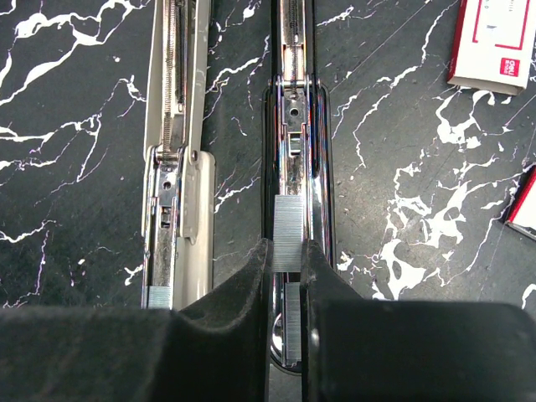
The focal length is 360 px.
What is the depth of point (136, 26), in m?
0.212
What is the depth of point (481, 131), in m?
0.201
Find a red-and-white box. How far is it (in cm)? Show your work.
Position in the image: (497, 23)
Opposite edges: (454, 36), (532, 48)
Size in pixels = sqrt((532 - 454)^2 + (48 - 36)^2) = 79 px
Physical size ≈ 4.1 cm
Distance from the camera = focal length * physical size / size in pixels = 360 * 4.1 / 79 = 18.7 cm
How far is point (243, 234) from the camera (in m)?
0.203
